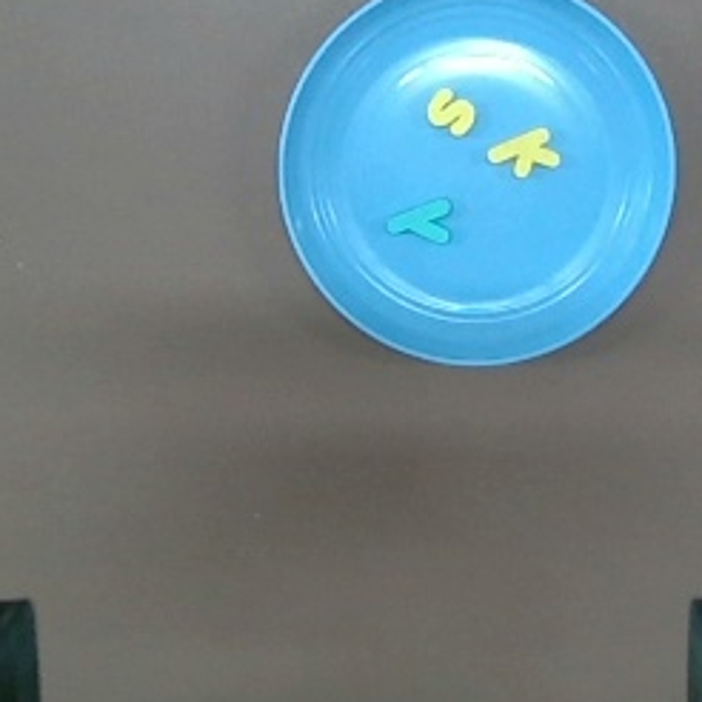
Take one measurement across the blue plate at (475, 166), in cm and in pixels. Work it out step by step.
Physical span ≈ 19.7 cm
Opposite edges: (281, 168), (674, 168)
Span in pixels = 674 - 281 = 393 px
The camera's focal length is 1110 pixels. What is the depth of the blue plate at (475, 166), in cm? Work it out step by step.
Depth = focal length * physical span / span in pixels = 1110 * 19.7 / 393 = 55.6 cm
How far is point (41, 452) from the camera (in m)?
0.60
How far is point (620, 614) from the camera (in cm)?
60.7
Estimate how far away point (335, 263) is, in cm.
56.7
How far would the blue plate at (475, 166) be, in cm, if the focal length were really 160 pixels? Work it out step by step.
Depth = focal length * physical span / span in pixels = 160 * 19.7 / 393 = 8.0 cm
